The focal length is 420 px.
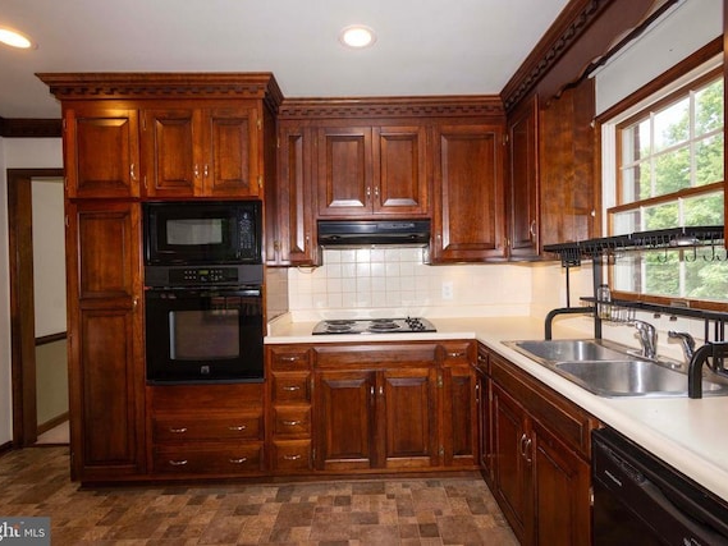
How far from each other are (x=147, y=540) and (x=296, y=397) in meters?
0.95

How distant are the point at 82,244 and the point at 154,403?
3.21 feet

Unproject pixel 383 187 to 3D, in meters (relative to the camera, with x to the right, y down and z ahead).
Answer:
(0.12, -0.55, 2.72)

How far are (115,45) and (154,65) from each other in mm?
232

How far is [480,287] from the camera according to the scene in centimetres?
313

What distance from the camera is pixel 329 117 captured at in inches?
107

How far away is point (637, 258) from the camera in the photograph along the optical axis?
82.9 inches

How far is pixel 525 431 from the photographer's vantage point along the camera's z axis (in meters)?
1.75

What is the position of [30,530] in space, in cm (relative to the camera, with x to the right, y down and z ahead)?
(-168, 129, 216)

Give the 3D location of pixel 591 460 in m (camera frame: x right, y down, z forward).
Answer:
(0.67, 0.55, 1.24)

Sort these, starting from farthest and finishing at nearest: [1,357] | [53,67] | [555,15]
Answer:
[1,357]
[53,67]
[555,15]

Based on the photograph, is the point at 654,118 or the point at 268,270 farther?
the point at 268,270

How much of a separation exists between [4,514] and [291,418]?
1.58 meters

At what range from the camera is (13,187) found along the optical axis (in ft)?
10.1

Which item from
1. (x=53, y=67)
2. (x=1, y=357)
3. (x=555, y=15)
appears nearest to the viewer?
(x=555, y=15)

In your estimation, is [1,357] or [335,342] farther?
[1,357]

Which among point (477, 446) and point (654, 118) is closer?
point (654, 118)

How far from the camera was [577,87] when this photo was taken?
7.59ft

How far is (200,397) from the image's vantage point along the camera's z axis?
2434mm

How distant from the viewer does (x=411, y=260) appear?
10.2 feet

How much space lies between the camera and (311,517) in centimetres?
221

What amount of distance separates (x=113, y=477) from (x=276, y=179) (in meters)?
1.98

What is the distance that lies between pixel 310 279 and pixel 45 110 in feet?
6.93
